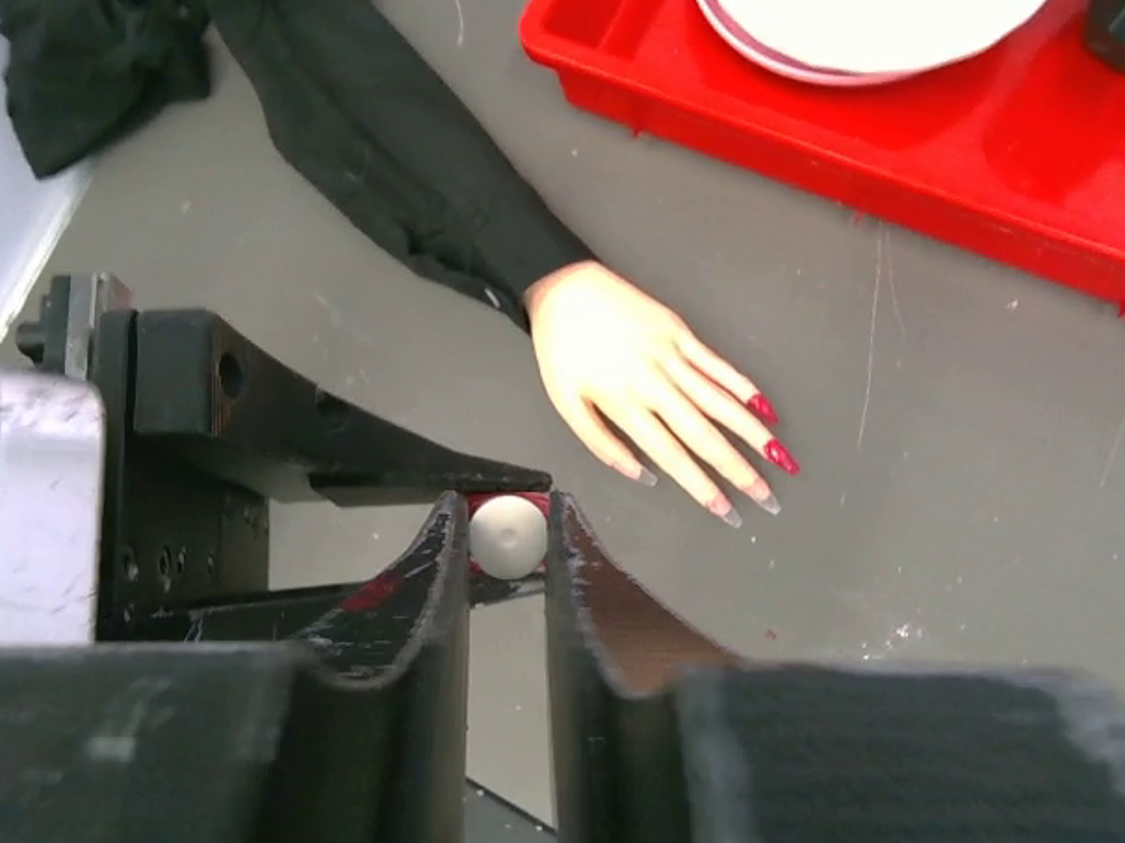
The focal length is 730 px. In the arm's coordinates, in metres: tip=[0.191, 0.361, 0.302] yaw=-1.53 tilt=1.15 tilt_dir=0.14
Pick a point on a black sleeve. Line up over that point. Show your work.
Black sleeve: pixel (366, 119)
Going straight down, the gripper lands at: (623, 570)
Gap right in the picture ≈ -0.151 m
Gap up in the picture ≈ 0.278 m
Picture right, in the arm's axes = (cos(yaw), sin(yaw)) = (cos(-1.53), sin(-1.53)) = (0.041, -0.999)
Picture up, in the arm's axes = (-sin(yaw), cos(yaw)) = (0.999, 0.041)
Move = gap right * picture right + gap up * picture up = -0.151 * (0.041, -0.999) + 0.278 * (0.999, 0.041) = (0.272, 0.162) m
New position = tip + move = (0.191, 0.361) + (0.272, 0.162) = (0.463, 0.523) m
Length of the move = sqrt(0.272^2 + 0.162^2) = 0.317 m
Lined up already (within 0.02 m)? 0.317 >= 0.02, so no
